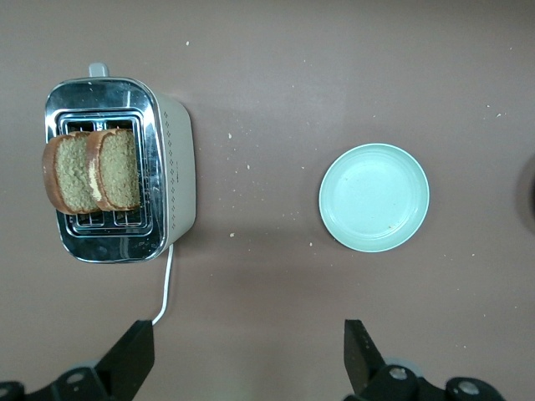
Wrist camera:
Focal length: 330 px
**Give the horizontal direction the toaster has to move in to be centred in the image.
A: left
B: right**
B

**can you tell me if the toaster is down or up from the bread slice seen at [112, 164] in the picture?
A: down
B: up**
B

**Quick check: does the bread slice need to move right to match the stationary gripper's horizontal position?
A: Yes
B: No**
A

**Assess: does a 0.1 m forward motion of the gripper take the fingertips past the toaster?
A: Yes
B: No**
B

